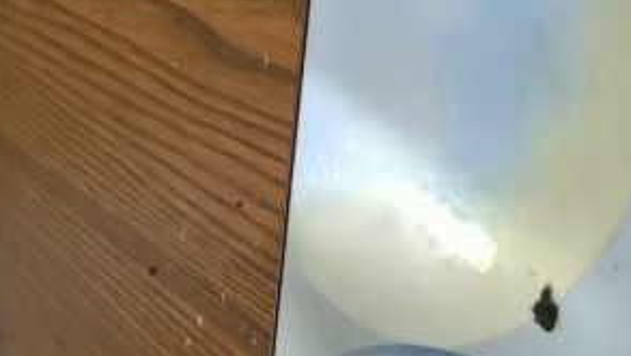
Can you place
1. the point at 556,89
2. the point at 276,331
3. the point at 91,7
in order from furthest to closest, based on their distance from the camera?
the point at 91,7
the point at 276,331
the point at 556,89

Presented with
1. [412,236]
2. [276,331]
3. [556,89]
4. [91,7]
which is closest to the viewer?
[556,89]

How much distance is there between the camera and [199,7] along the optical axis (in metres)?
0.157

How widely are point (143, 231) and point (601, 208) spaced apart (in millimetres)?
135

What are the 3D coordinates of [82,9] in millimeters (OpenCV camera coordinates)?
(-67, -49, 196)

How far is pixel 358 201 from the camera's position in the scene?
0.397ft

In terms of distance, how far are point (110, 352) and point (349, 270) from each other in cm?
12.8

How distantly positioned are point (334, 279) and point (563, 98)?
0.056 m

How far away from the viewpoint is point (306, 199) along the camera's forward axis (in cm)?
13.1

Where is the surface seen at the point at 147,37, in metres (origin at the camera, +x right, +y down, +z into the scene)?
(-0.043, -0.036, 0.174)

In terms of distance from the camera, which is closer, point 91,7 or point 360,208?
point 360,208

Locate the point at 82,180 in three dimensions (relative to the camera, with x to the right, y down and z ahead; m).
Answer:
(-0.073, 0.001, 0.216)

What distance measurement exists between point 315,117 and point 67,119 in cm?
12.1

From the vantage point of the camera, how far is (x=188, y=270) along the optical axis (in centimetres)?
18.1

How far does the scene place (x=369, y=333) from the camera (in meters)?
0.125

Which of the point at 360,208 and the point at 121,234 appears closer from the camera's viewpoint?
the point at 360,208

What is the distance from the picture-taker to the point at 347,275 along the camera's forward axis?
0.415 ft

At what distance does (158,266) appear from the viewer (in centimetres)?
19.2

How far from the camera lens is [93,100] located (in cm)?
20.2

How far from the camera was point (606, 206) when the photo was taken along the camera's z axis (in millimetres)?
89

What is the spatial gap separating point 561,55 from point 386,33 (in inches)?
1.16

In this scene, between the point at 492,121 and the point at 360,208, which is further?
the point at 360,208

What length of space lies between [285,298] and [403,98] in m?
0.053
